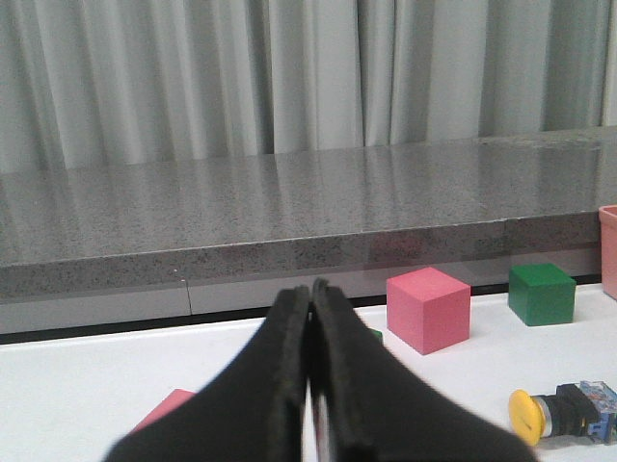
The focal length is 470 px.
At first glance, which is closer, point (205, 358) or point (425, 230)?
point (205, 358)

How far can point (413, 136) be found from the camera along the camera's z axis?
1188mm

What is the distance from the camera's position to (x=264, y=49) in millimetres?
1116

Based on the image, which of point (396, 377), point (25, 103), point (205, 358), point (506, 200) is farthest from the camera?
point (25, 103)

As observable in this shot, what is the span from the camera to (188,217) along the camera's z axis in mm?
661

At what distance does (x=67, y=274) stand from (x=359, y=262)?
32.9 centimetres

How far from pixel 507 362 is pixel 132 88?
0.963 m

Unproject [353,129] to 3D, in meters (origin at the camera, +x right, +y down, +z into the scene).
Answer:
(0.107, -0.195, 1.147)

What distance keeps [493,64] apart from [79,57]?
38.30 inches

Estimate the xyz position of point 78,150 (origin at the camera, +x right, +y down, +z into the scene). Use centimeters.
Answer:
(-54.0, -13.8, 111.5)

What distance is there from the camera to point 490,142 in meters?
1.078

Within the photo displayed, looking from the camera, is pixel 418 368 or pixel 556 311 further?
pixel 556 311

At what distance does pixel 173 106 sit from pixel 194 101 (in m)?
0.060

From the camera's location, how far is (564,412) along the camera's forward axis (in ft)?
1.132

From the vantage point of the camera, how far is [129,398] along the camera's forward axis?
0.438 metres

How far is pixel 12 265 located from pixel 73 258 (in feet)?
0.214

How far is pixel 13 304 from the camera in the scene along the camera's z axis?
1.760 ft

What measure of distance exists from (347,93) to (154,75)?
0.456 meters

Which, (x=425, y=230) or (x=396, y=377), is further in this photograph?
(x=425, y=230)

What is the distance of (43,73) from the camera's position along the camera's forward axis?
1078mm

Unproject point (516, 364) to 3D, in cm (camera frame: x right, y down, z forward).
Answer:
(19.4, 14.5, 44.6)

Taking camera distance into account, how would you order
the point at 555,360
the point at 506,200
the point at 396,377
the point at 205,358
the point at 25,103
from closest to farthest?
the point at 396,377 → the point at 555,360 → the point at 205,358 → the point at 506,200 → the point at 25,103

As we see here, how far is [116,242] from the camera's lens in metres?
0.574
